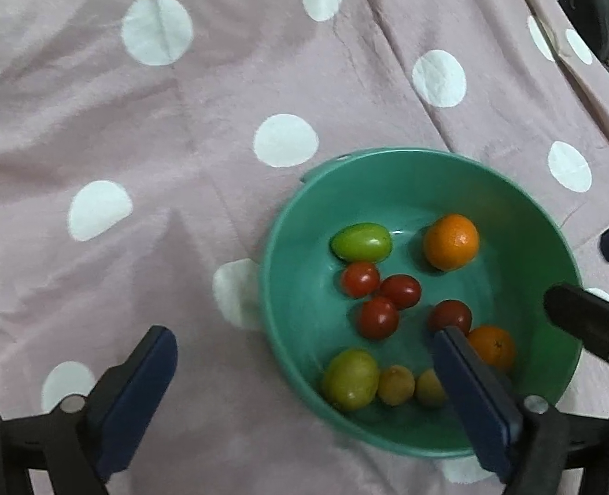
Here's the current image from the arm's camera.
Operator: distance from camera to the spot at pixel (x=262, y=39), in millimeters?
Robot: Somewhere near 326 mm.
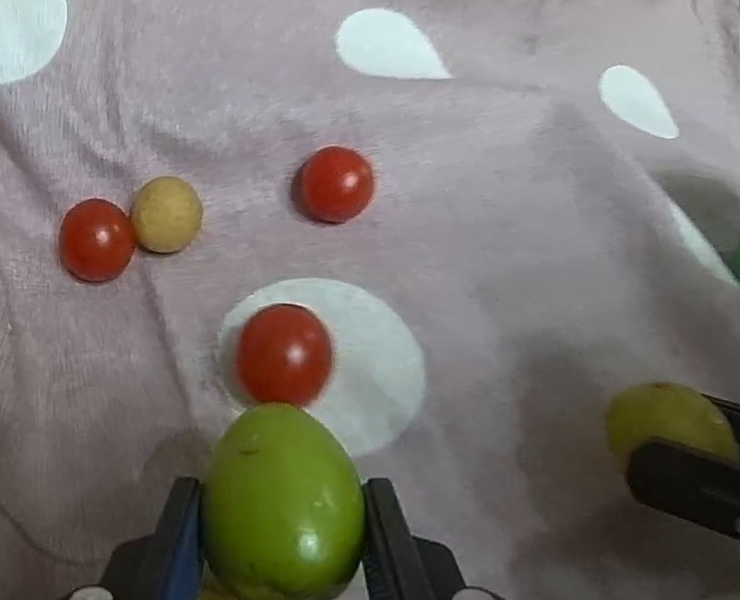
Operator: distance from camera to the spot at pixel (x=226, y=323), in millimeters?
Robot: Somewhere near 185 mm.
